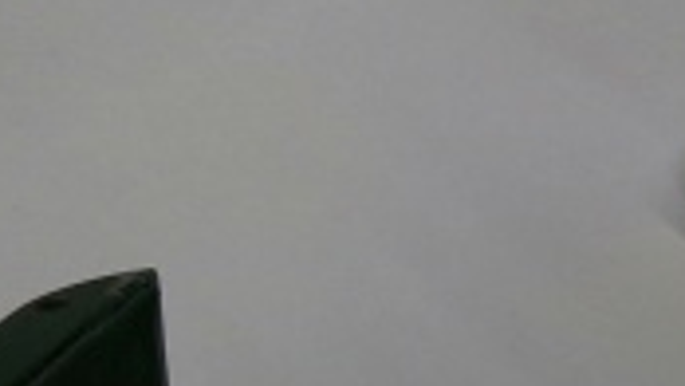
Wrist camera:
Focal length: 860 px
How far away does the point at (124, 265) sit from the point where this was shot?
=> 25.6 centimeters
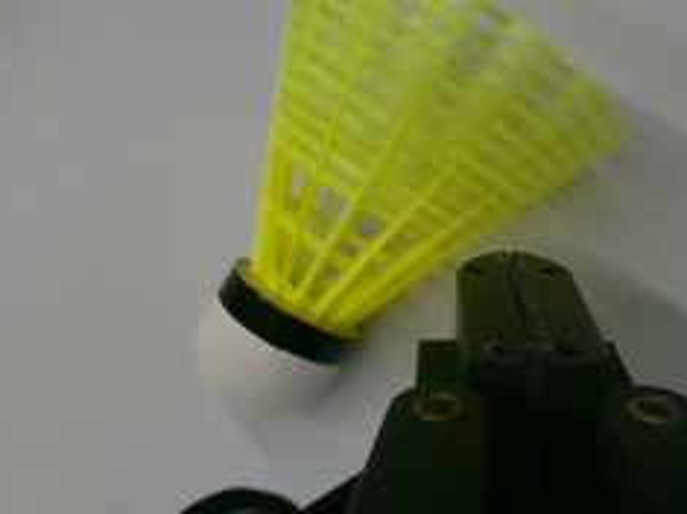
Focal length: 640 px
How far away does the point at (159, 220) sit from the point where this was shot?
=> 16.2 centimeters
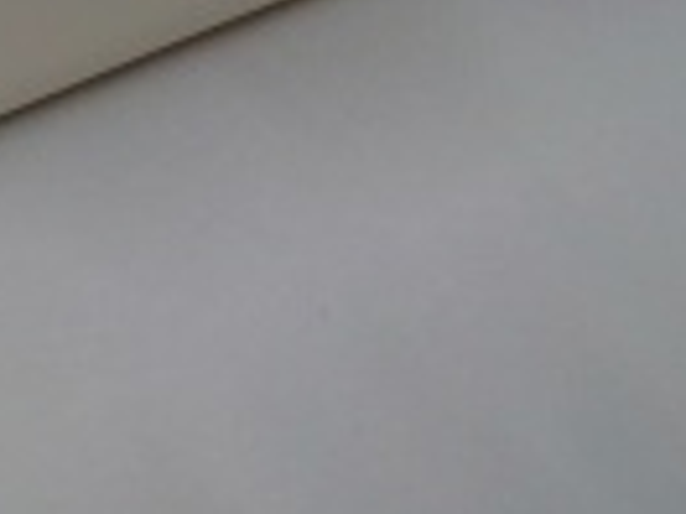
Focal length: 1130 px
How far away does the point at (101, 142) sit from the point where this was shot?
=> 33.6 centimeters
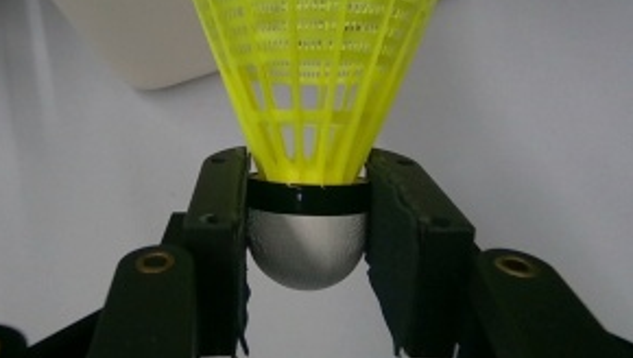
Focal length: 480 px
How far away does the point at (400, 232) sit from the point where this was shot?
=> 8.2 centimeters
